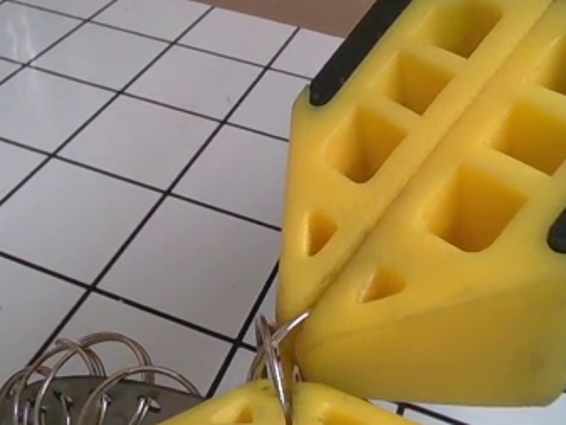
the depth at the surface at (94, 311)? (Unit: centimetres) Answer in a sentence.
It's about 40.4 cm away.
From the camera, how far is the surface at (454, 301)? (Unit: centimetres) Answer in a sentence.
I'd say 8.2 cm.
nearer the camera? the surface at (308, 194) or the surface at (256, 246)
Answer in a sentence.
The surface at (308, 194) is in front.
